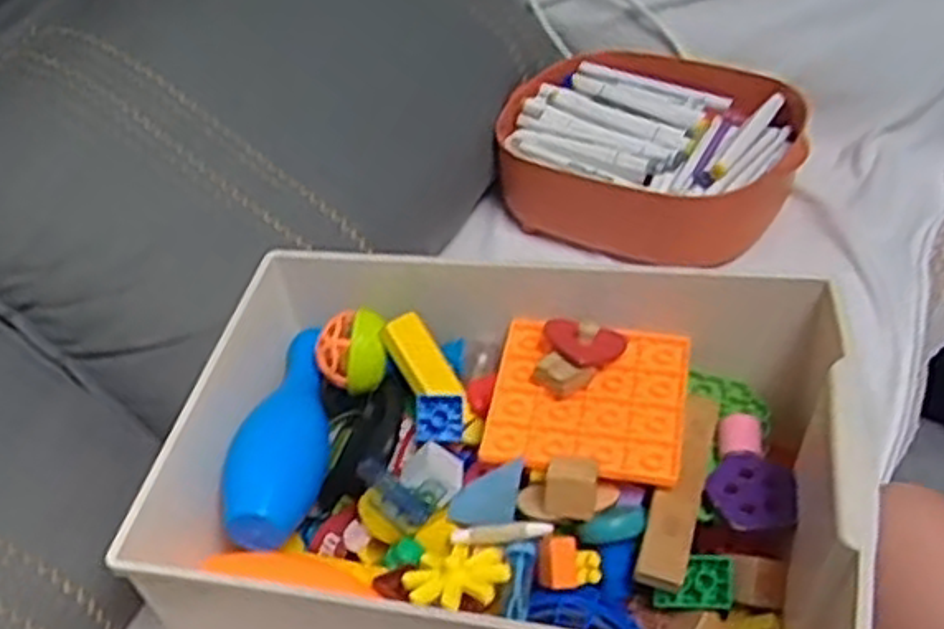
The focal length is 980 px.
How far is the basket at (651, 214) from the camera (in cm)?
94.7
